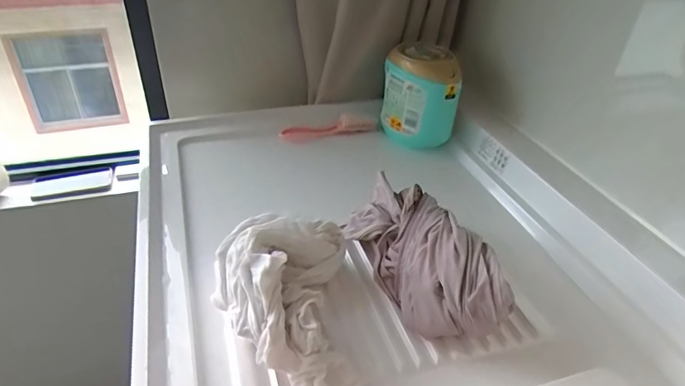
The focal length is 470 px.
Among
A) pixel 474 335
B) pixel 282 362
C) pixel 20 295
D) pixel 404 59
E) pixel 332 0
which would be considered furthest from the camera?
pixel 20 295

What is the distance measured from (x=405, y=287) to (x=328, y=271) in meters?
0.09

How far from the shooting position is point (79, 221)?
105.6 centimetres

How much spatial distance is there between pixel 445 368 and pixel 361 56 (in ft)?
2.07

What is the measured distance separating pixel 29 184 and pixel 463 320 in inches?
41.05

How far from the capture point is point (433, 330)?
0.52 m

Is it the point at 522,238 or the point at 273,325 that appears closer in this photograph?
the point at 273,325

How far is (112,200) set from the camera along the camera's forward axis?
1047 millimetres

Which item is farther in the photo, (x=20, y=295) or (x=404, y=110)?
(x=20, y=295)

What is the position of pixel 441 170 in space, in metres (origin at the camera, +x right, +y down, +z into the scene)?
(0.187, -0.043, 0.897)

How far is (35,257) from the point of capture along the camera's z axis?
1.07 metres

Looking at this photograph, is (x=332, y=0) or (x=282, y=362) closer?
(x=282, y=362)

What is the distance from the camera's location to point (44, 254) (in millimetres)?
1075

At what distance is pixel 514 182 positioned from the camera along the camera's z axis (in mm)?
805

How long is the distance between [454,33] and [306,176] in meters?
0.43

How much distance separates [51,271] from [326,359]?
91.5 centimetres

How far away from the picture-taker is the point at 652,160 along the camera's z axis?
1600 millimetres

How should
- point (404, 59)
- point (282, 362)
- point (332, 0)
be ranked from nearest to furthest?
point (282, 362)
point (404, 59)
point (332, 0)

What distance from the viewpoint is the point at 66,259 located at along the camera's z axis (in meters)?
1.09

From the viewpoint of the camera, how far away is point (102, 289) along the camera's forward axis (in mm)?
1162

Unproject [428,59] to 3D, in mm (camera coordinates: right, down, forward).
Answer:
(153, -237, 839)

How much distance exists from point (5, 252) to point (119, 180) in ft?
0.92

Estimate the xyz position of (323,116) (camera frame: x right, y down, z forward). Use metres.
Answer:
(-0.039, -0.154, 0.951)
